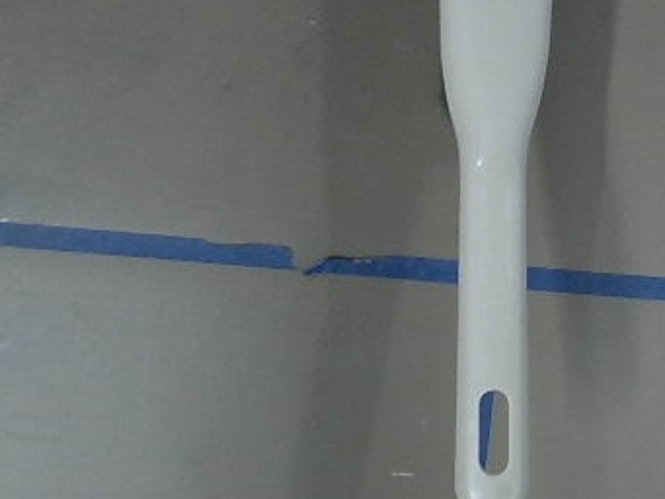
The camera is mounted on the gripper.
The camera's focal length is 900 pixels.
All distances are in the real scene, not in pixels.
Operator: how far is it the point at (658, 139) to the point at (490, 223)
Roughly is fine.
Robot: 92 mm.
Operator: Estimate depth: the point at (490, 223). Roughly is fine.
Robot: 316 mm.
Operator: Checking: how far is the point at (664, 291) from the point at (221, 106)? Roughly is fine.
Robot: 196 mm.
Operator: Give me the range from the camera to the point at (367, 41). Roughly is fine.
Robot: 360 mm.
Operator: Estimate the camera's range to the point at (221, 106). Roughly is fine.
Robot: 368 mm.
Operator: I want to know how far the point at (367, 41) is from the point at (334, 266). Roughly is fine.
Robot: 90 mm.
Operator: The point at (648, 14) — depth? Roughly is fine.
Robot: 349 mm.
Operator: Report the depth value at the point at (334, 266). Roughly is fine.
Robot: 372 mm.
